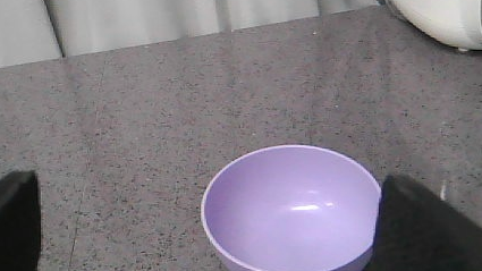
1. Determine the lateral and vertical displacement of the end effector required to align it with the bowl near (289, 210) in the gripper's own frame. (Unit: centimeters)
Move the gripper 6.7 cm to the right and 20.0 cm down.
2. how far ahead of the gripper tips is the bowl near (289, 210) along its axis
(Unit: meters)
Still 0.289 m.
